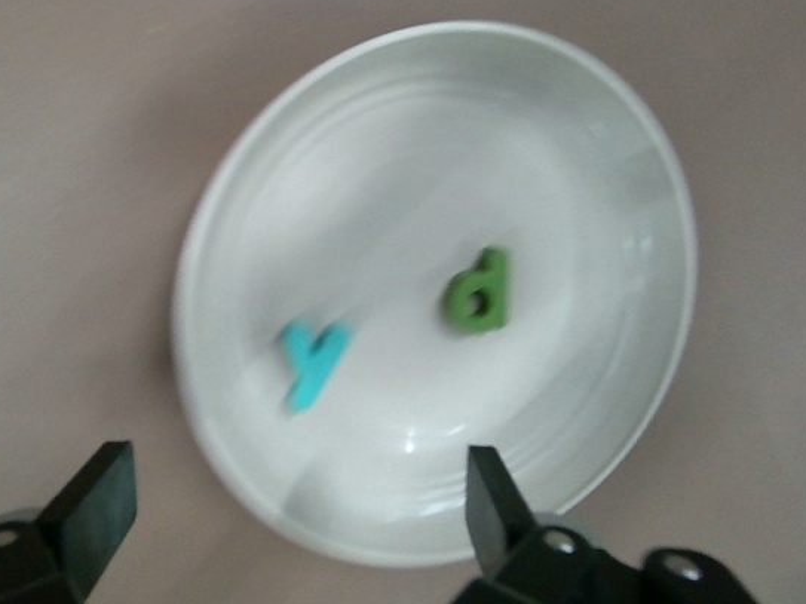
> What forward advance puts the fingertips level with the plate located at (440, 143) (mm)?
About 58 mm.
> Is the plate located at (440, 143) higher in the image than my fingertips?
Yes.
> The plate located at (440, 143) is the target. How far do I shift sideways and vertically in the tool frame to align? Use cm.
Right: 4.7 cm and up: 9.3 cm.
